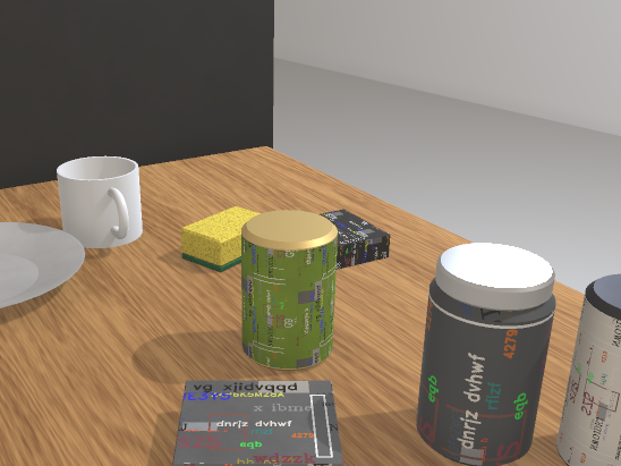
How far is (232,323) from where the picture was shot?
67.5cm

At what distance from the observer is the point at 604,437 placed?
0.481 meters

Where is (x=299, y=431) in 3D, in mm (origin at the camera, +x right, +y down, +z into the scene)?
(-7, 127, 495)

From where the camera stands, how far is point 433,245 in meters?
0.849

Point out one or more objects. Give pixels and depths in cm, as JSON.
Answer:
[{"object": "jar", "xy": [485, 353], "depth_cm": 47.1}]

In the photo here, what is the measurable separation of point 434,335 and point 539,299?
0.221ft

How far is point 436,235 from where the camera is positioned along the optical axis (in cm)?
87.6

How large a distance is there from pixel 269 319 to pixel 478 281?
7.18 inches

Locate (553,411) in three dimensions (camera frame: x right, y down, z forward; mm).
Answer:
(176, 129, 571)

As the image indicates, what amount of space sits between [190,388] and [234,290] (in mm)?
206

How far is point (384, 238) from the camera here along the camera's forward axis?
0.803m

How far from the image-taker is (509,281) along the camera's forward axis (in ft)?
1.532

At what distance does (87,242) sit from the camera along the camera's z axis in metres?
0.813

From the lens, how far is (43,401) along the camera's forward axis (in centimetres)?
55.7
